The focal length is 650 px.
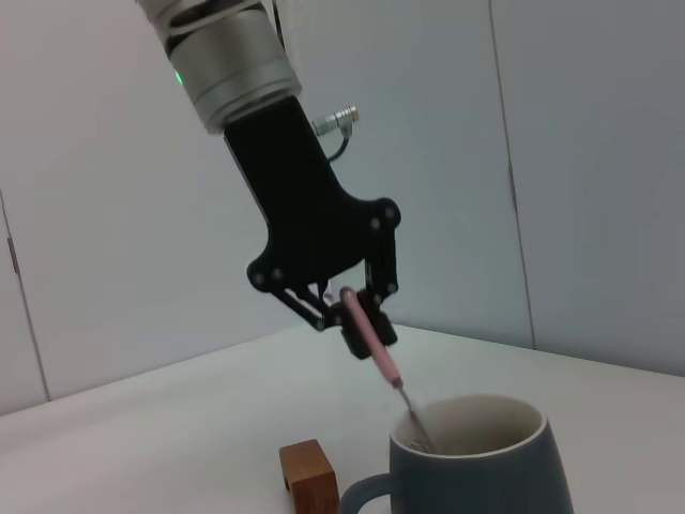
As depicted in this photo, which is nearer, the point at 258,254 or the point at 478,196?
the point at 478,196

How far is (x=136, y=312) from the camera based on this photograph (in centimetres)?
91.0

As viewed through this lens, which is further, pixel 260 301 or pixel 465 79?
pixel 260 301

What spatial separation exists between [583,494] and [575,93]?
14.23 inches

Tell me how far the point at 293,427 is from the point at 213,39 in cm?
39.8

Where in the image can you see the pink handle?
(373, 341)

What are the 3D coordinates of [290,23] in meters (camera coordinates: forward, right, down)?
(1.020, -0.092, -0.369)

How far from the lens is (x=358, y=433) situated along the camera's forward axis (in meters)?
0.57

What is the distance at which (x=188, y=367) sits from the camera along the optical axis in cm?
89.3

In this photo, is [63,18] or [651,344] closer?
[651,344]

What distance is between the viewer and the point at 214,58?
0.31 m

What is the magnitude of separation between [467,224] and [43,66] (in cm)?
57.6

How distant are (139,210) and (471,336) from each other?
0.48 meters

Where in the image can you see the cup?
[481, 471]

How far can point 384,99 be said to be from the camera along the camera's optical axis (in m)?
0.85

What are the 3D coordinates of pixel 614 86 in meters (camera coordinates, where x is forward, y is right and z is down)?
(0.570, 0.231, -0.150)

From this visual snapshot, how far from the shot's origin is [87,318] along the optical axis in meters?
0.88

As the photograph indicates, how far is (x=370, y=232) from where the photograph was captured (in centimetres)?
33.8

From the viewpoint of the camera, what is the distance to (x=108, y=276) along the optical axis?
2.922 ft
